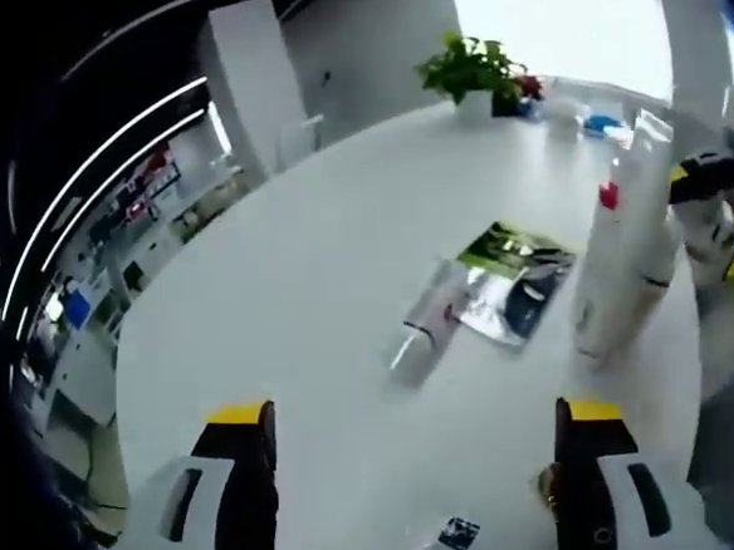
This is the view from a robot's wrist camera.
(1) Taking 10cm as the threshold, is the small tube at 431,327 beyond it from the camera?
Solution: Yes
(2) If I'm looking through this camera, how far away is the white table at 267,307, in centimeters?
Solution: 33.9cm
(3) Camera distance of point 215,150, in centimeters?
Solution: 375.6cm
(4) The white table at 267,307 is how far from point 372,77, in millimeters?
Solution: 2669mm
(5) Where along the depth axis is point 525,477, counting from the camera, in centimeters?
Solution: 11.3cm
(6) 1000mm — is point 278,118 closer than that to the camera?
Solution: No
